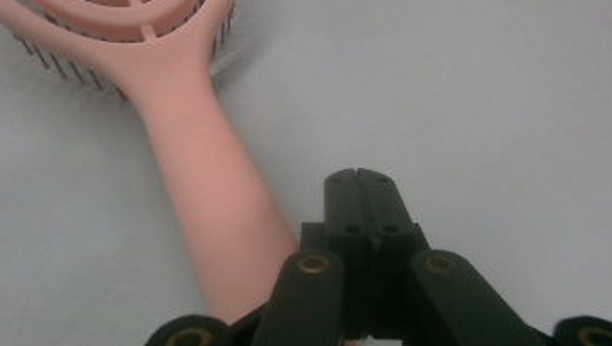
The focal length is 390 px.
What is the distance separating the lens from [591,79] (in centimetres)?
17.9

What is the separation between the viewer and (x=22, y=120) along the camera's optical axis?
0.115 meters

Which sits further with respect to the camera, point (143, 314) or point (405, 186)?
point (405, 186)

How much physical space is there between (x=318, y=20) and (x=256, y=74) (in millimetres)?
36

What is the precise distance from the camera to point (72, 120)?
0.118 meters

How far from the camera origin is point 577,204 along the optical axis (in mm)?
153

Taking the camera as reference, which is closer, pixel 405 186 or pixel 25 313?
pixel 25 313

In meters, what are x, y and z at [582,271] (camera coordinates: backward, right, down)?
(-0.143, 0.106, 0.038)

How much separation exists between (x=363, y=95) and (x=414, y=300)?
9.3cm

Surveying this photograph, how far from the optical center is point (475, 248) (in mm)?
136

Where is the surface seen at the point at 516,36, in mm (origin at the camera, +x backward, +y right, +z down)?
(-176, 98, -63)

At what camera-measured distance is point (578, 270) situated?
0.143 meters

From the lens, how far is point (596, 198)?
0.156 meters

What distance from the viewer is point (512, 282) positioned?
13.5 cm

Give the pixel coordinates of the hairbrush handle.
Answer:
[216, 205]

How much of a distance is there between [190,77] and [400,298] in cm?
6.6

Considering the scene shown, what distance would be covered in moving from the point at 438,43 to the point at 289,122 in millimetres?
77

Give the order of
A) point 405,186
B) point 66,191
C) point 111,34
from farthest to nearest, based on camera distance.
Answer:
point 405,186
point 66,191
point 111,34
